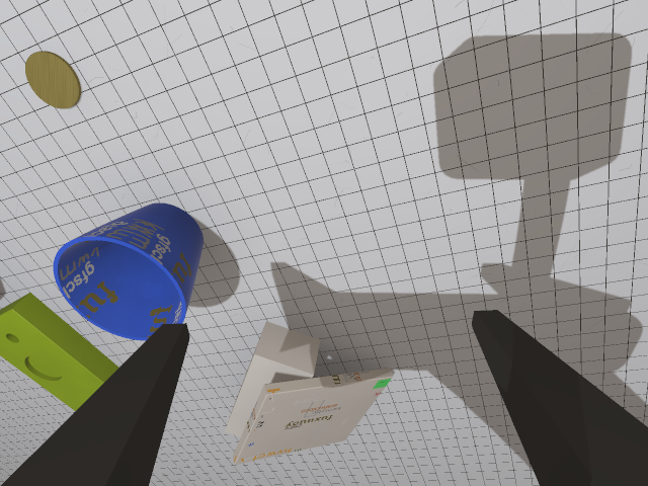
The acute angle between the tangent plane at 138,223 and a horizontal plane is 77°.
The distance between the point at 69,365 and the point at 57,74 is 20.5 centimetres.
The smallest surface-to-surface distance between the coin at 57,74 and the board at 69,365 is 14.7 centimetres.
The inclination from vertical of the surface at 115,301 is 12°.
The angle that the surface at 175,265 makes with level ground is 79°.
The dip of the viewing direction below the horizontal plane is 55°.
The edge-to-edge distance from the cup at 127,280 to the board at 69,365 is 10.1 centimetres.
